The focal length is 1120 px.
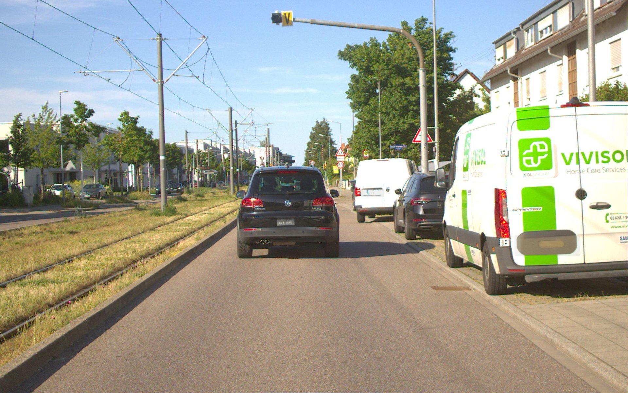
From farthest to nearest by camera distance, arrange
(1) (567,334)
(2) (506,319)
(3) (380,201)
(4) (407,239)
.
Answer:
(3) (380,201)
(4) (407,239)
(2) (506,319)
(1) (567,334)

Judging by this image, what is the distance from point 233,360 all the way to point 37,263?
1165 centimetres

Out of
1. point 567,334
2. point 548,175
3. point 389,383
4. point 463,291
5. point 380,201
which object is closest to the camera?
point 389,383

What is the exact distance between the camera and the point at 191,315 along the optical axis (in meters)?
12.1

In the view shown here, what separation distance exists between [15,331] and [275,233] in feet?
26.3

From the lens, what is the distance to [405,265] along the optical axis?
18.4 metres

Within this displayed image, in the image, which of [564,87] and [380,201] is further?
[564,87]

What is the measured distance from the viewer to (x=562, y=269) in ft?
41.8

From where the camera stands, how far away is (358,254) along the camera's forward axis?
821 inches

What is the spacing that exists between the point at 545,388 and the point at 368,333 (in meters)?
2.93

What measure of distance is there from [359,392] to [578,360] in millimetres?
2348

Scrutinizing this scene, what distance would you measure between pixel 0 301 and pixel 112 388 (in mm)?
6358

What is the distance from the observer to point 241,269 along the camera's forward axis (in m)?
17.9

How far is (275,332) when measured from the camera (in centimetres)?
1104

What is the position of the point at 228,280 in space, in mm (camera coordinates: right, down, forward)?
(-1201, 1250, 16039)

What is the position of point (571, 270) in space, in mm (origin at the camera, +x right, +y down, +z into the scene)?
(2960, 885, 12778)

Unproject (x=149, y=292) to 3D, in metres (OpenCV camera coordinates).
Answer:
(-2.06, 1.26, 14.16)

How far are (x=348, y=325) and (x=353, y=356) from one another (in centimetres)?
180

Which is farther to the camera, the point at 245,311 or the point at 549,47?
the point at 549,47

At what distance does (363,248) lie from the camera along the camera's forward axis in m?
22.7

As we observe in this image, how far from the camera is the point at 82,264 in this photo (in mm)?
19252

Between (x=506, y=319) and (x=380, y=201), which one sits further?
(x=380, y=201)

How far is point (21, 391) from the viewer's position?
25.6ft
